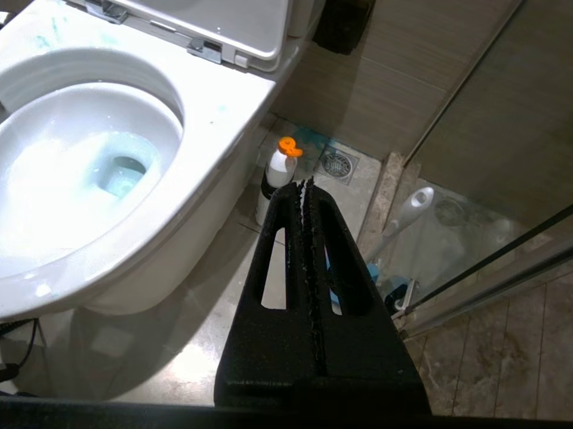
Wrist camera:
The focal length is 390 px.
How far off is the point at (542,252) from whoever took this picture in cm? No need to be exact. 30 centimeters
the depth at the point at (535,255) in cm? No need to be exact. 30 centimeters
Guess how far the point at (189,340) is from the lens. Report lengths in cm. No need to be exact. 77 centimeters
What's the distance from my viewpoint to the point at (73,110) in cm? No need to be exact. 61 centimeters
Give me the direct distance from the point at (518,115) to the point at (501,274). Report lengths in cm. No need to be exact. 61 centimeters
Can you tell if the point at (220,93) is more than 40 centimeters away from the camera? yes
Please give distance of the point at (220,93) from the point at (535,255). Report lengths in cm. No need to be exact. 43 centimeters
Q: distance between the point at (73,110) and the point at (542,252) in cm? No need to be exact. 66 centimeters
